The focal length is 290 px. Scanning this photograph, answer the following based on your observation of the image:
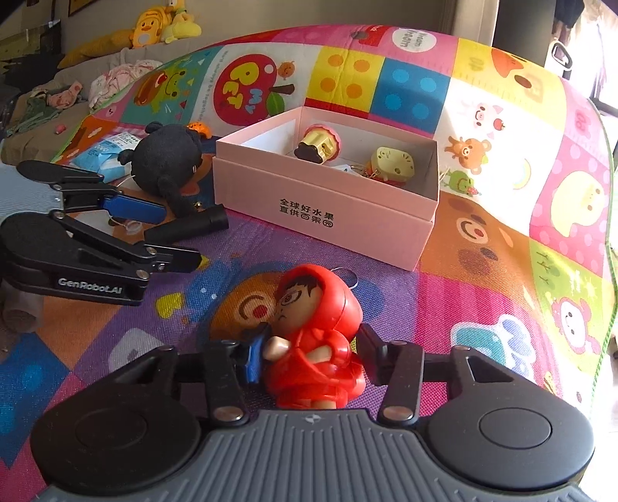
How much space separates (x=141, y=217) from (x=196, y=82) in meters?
0.363

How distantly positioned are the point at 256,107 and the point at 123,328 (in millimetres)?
384

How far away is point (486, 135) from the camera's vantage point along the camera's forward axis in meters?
0.332

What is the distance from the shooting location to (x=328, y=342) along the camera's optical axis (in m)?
0.116

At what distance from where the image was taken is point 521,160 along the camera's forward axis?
329 millimetres

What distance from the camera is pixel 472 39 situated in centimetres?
41.6

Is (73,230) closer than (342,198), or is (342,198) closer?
(73,230)

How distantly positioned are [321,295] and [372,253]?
0.401 ft

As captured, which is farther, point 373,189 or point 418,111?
point 418,111

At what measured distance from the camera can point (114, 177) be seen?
298mm

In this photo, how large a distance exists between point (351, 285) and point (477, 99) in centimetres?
33.9

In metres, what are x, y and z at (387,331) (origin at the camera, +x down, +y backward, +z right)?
(0.048, -0.187, 0.051)

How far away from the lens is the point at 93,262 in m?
0.112

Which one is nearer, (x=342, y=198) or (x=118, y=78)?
(x=342, y=198)

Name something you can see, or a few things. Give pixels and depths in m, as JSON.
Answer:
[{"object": "play mat", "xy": [483, 309], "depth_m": 0.205}, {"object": "red hooded figurine", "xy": [314, 340], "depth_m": 0.117}]

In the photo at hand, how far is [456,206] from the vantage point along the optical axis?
335mm

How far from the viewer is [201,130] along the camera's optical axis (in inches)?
15.43

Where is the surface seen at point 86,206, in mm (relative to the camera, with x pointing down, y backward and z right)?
(-41, -162, -168)
